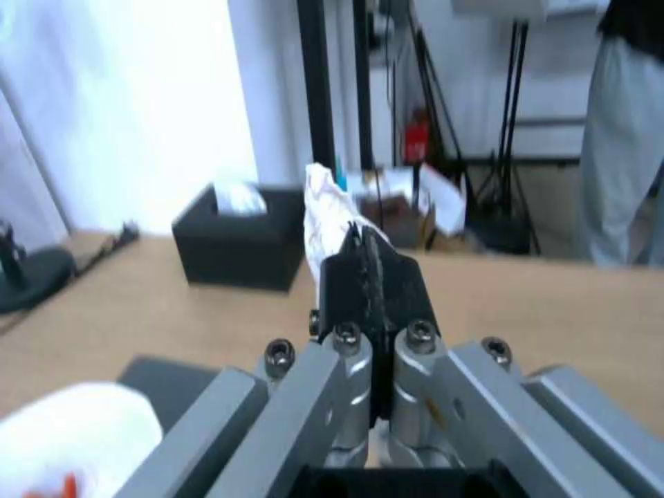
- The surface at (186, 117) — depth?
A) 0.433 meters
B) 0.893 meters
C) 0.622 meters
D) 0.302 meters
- C)
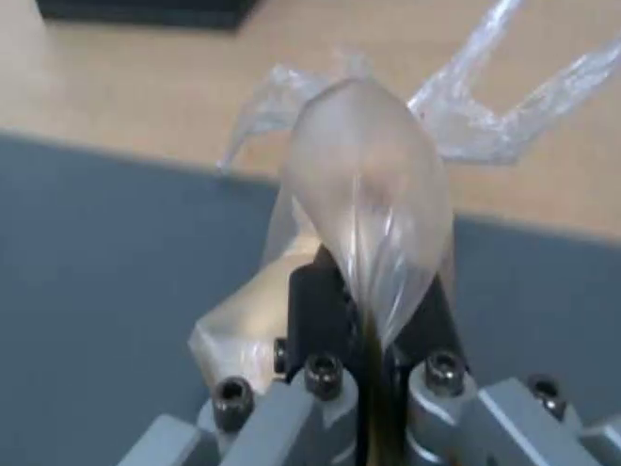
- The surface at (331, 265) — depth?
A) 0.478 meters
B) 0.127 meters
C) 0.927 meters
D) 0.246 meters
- B)
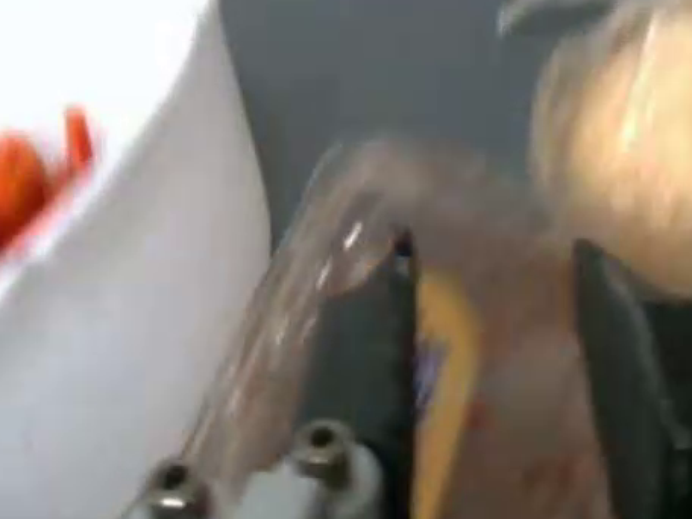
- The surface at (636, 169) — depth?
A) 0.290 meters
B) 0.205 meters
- B)
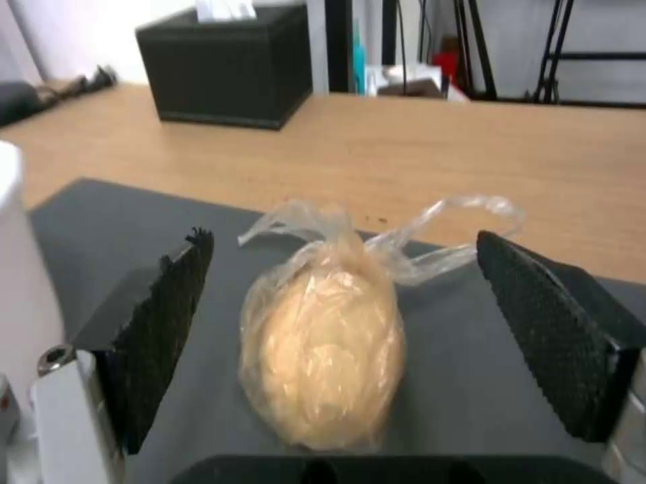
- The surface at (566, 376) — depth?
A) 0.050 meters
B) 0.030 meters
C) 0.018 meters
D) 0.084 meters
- D)
